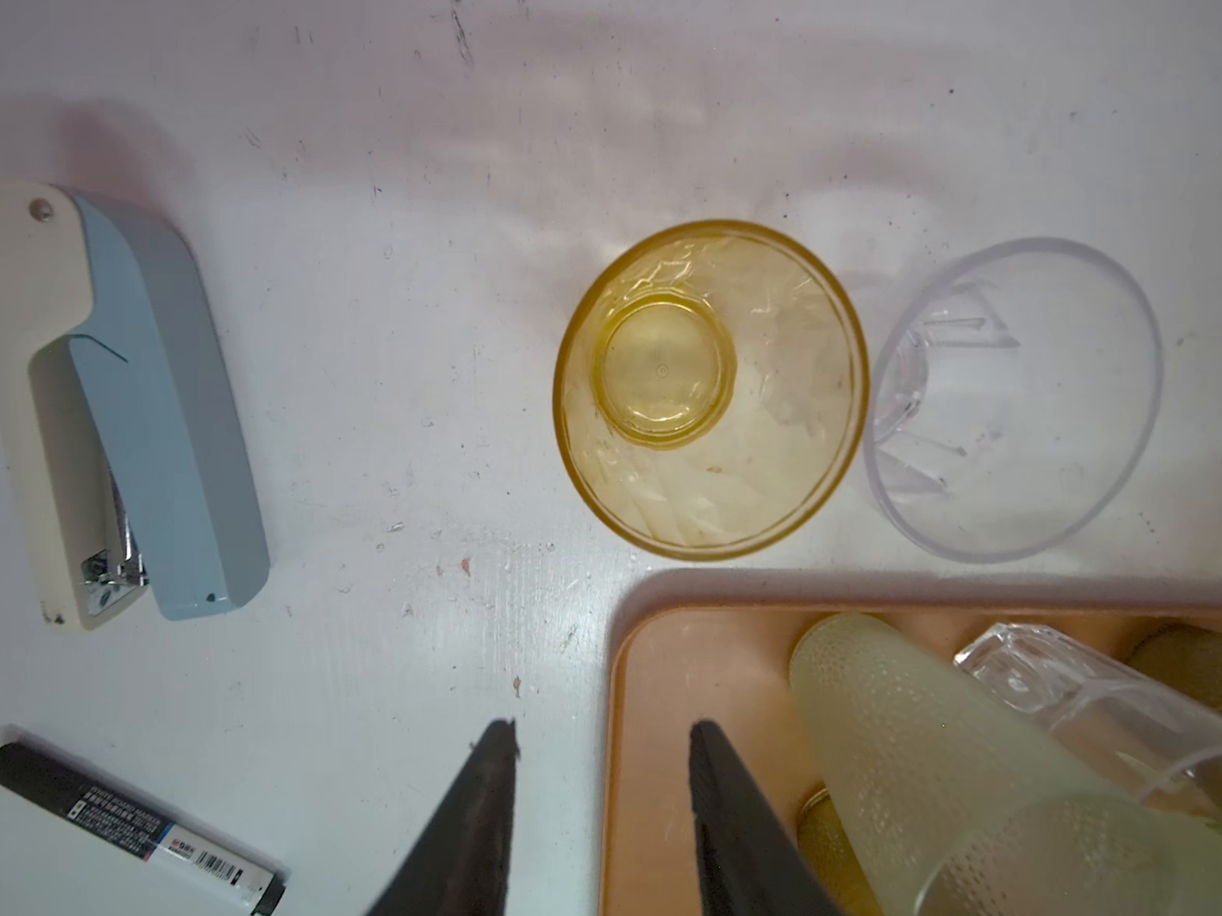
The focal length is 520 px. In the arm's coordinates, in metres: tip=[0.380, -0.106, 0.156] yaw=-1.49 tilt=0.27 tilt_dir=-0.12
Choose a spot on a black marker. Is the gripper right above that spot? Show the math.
Black marker: pixel (133, 833)
Where the gripper would land: (578, 511)
Gap right in the picture ≈ -0.214 m
Gap up in the picture ≈ -0.144 m
Picture right, in the arm's axes = (cos(yaw), sin(yaw)) = (cos(-1.49), sin(-1.49)) = (0.081, -0.997)
Picture up, in the arm's axes = (-sin(yaw), cos(yaw)) = (0.997, 0.081)
Move = gap right × picture right + gap up × picture up = -0.214 × (0.081, -0.997) + (-0.144) × (0.997, 0.081) = (-0.161, 0.202) m
New position = tip + move = (0.380, -0.106) + (-0.161, 0.202) = (0.219, 0.096) m
Length of the move = √((-0.161)² + 0.202²) = 0.258 m
Lined up (within 0.02 m)? 0.258 ≥ 0.02, so no
